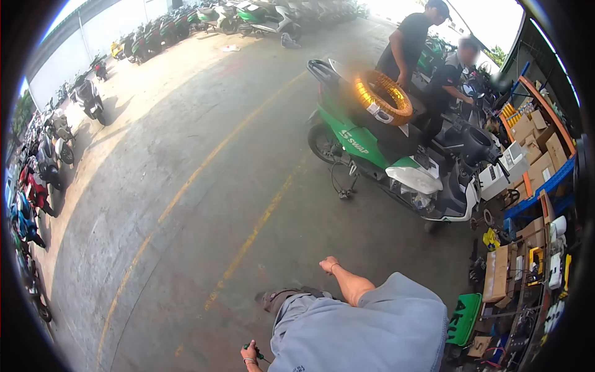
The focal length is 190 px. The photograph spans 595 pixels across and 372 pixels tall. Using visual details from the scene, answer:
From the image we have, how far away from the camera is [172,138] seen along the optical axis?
1.82 meters

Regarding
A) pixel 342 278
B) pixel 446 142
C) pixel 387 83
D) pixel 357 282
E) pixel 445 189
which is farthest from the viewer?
pixel 446 142

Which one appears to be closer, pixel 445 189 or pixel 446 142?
pixel 445 189

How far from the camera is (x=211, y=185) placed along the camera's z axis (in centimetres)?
163.5

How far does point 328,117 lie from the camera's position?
3.919 feet

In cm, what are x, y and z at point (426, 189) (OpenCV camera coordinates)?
(91.7, 3.2, 115.0)

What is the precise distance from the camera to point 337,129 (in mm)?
1196

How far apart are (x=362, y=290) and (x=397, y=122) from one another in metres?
0.95

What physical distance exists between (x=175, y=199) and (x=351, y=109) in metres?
1.70

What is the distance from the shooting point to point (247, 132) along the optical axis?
201.0 cm

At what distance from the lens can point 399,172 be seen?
122.2cm

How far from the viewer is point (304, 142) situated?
2014 millimetres

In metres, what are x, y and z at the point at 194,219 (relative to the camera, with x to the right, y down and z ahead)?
(-0.914, 0.306, 1.493)

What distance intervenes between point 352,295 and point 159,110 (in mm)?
2955

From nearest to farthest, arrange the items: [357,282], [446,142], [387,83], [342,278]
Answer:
1. [357,282]
2. [342,278]
3. [387,83]
4. [446,142]

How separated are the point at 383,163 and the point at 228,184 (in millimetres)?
1302

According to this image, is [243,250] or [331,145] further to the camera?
[331,145]

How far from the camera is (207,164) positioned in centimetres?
174.5

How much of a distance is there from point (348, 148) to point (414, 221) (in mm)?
930

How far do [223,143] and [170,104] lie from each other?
1268mm

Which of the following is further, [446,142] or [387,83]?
[446,142]

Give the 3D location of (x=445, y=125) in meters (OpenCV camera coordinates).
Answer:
(2.160, -0.874, 2.091)

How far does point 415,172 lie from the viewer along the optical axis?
1171 mm
